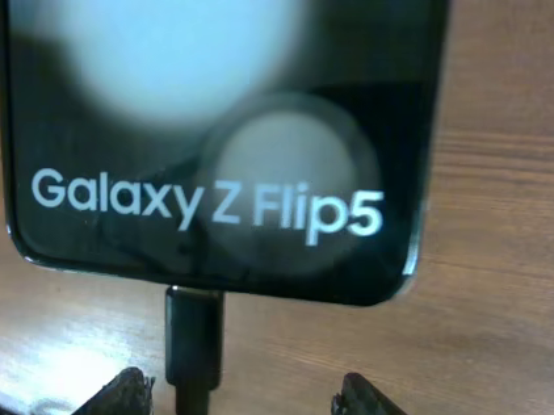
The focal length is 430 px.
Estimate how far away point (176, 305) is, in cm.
8.2
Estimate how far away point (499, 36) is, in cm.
33.1
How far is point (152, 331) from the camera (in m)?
0.441
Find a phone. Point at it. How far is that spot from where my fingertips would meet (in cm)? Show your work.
Where the fingertips would meet: at (244, 392), depth ≈ 9.5 cm
Phone: at (218, 120), depth ≈ 6.6 cm
Ahead = object depth − fingertip depth = 6.6 − 9.5 = -2.9 cm
Right of the fingertips ≈ -0.4 cm
Down from the fingertips ≈ -5.3 cm
Distance = √(ahead² + right² + down²) = √((-2.9)² + (-0.4)² + (-5.3)²) = 6.1 cm
